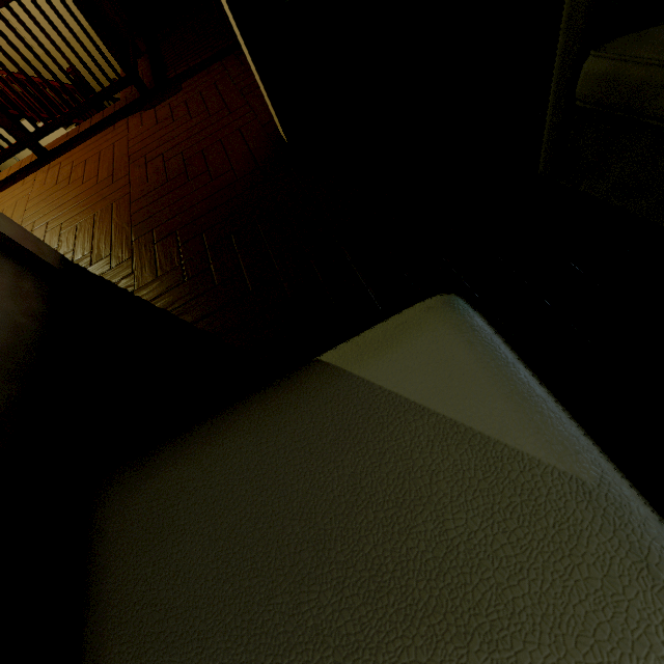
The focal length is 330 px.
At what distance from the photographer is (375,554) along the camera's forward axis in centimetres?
49

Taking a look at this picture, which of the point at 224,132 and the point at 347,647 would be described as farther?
the point at 224,132

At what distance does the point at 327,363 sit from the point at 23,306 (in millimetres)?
1850

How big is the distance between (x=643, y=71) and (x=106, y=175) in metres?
3.07

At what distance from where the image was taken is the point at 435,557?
47cm

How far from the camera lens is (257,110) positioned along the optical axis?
2.26 metres

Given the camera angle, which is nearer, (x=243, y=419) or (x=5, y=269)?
(x=243, y=419)

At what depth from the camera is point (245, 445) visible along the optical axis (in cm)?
64

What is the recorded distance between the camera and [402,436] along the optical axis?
1.84 feet

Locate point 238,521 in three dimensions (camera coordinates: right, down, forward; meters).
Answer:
(-0.16, 0.33, 0.58)

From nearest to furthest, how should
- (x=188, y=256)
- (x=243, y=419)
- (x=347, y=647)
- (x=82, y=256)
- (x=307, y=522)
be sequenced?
(x=347, y=647)
(x=307, y=522)
(x=243, y=419)
(x=188, y=256)
(x=82, y=256)

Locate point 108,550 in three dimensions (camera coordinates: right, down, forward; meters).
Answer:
(-0.42, 0.41, 0.62)

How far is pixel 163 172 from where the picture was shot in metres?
2.24

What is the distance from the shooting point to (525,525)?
453mm

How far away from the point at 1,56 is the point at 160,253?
29.8 feet

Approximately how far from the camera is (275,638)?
478 mm

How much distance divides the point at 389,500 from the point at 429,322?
327 mm

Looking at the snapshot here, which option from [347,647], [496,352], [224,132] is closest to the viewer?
[347,647]

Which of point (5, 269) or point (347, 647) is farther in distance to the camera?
point (5, 269)

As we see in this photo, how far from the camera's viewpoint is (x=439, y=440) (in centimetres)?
54

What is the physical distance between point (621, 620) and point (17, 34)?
4581 millimetres

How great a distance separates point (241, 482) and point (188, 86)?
3563mm

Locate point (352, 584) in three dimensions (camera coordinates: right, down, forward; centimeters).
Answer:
(3, 37, 48)
